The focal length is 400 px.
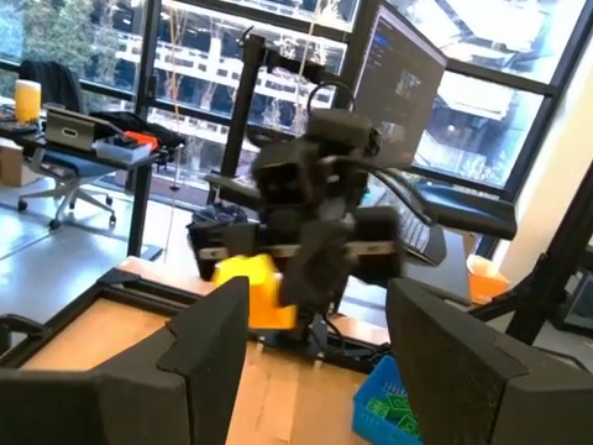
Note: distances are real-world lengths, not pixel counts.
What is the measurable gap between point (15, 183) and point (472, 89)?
368.0 centimetres

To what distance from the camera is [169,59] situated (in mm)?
3314

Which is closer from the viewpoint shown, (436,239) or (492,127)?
(436,239)

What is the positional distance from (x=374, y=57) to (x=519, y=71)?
2869mm

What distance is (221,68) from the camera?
3.293 metres

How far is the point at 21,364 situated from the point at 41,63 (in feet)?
9.144

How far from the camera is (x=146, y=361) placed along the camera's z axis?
6.1cm

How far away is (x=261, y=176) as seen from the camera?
1.179 feet

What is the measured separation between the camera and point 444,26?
10.238 feet

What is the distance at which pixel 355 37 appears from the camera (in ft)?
2.743

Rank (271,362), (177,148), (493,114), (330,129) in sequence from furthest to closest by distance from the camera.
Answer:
(493,114)
(177,148)
(271,362)
(330,129)

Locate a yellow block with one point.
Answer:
(256, 284)

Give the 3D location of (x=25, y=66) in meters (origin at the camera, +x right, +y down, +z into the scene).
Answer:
(-1.792, -1.031, 2.560)

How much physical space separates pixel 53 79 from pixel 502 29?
10.777 ft

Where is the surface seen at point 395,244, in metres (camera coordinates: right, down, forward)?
(0.082, 0.018, 0.332)

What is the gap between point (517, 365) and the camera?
0.061 metres

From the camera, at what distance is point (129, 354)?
63 millimetres

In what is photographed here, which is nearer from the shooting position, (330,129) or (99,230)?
(330,129)
